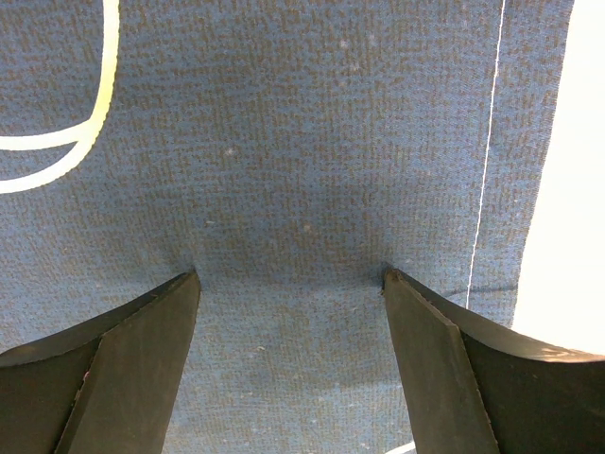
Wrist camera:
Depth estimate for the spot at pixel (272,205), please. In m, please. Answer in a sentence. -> Measured from the camera, the spot at pixel (272,205) is 0.137 m away.
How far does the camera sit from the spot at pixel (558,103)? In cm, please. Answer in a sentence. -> The distance between the lens and the spot at pixel (558,103) is 12.4 cm.
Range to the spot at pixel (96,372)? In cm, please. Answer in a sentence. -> The camera sees the spot at pixel (96,372) at a depth of 7.7 cm.
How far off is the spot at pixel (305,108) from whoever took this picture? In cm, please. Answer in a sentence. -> The distance from the camera to the spot at pixel (305,108) is 12.3 cm.
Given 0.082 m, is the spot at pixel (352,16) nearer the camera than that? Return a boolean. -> False
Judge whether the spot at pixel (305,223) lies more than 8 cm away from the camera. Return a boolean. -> True
